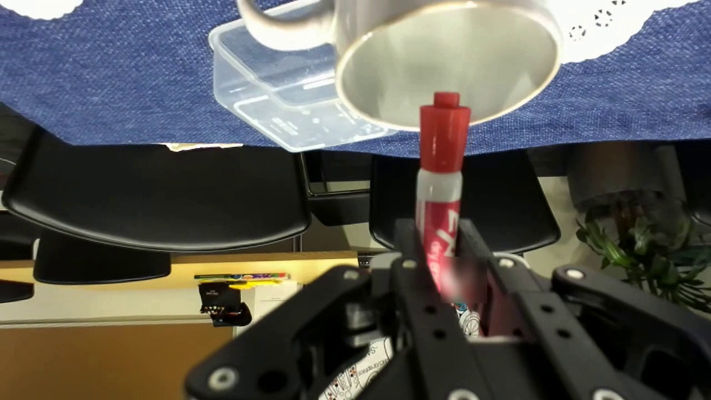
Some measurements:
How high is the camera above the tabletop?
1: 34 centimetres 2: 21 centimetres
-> 2
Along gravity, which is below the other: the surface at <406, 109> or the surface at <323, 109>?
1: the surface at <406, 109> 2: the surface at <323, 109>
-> 2
